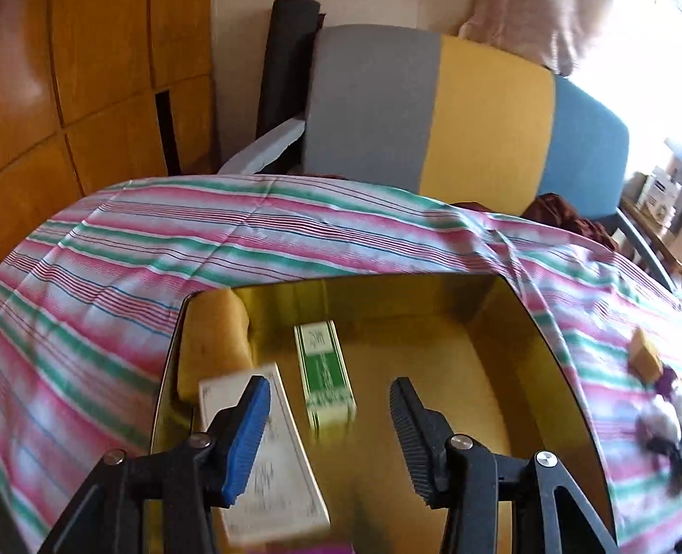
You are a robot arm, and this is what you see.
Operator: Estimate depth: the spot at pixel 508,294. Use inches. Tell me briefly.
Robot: The spot at pixel 508,294 has a depth from the camera of 9.3 inches.
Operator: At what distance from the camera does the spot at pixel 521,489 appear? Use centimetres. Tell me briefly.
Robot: The spot at pixel 521,489 appears at a camera distance of 5.6 centimetres.
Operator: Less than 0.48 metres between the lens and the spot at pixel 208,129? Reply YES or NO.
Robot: NO
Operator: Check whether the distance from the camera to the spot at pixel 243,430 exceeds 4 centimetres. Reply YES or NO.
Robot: YES
